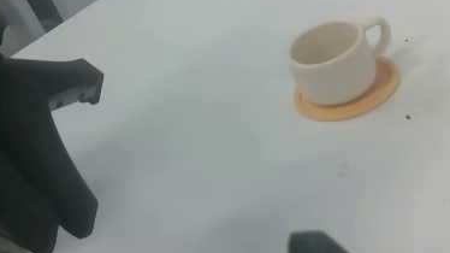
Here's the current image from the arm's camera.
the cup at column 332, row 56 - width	2.2 in
